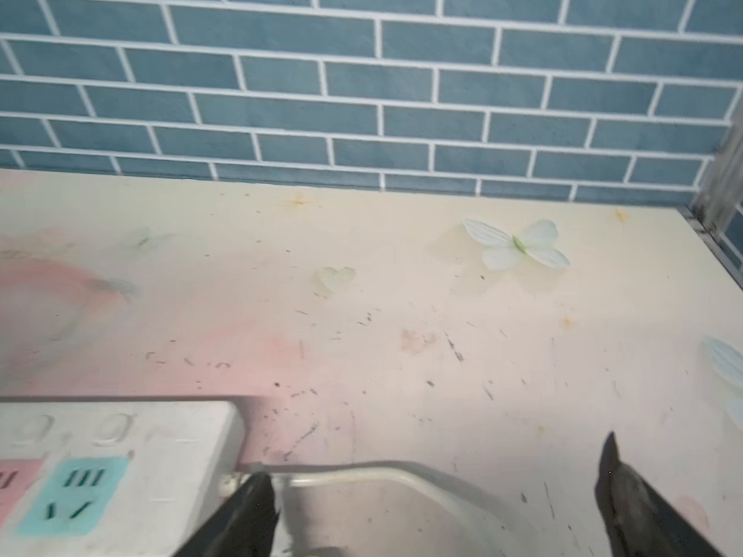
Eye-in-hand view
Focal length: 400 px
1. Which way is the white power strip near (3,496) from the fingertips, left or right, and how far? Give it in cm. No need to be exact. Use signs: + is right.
-21
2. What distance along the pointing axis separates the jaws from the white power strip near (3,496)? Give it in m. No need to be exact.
0.07
